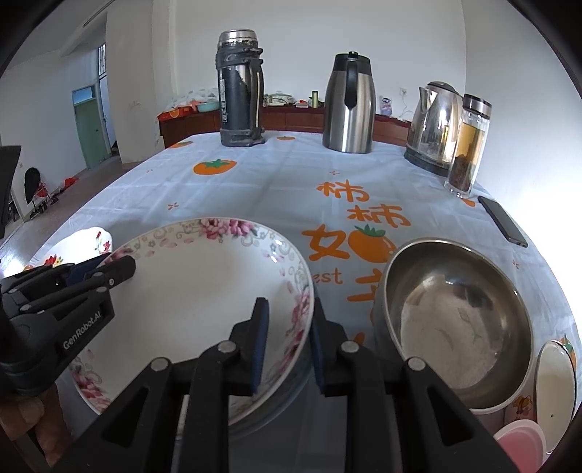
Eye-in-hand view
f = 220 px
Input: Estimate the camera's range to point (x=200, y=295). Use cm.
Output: about 15.8 cm
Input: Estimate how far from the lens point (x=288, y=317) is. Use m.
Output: about 0.125 m
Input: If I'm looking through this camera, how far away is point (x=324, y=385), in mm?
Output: about 61 mm
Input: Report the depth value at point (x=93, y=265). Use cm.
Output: about 13.1 cm
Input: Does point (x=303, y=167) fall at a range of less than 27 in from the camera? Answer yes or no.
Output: yes
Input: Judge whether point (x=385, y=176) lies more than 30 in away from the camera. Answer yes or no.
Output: no
